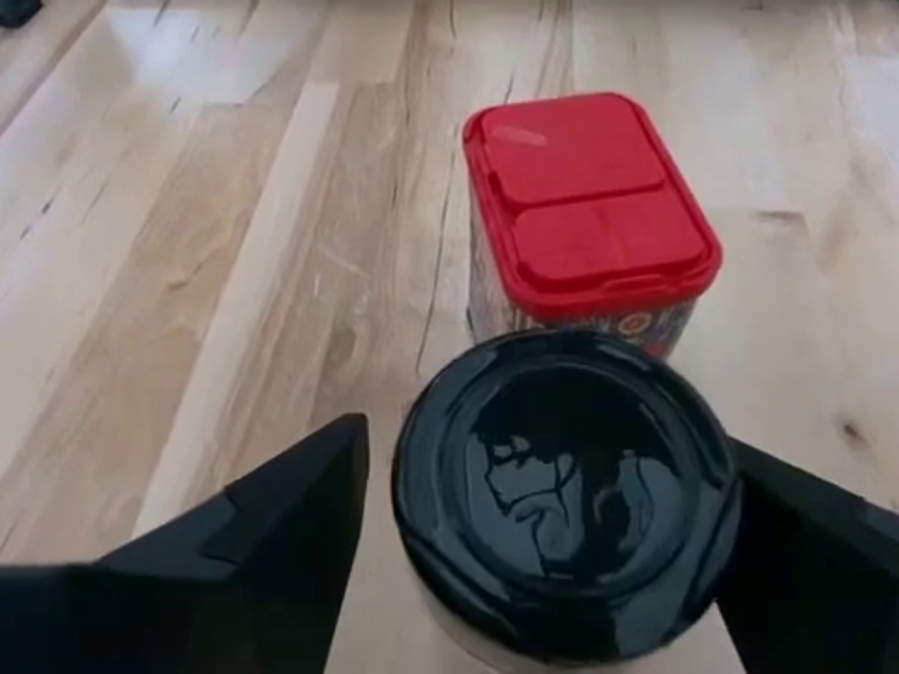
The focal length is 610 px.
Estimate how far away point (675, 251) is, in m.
0.13
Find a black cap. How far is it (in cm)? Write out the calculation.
Pixel: (566, 483)
Endpoints: (394, 497), (740, 497)
Apparent span = 740 - 394 = 346 px
True span ~ 4.2 cm
Distance = focal length * true span / apparent span = 610 * 4.2 / 346 = 7.4 cm
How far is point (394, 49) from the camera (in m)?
0.31
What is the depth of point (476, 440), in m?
0.07
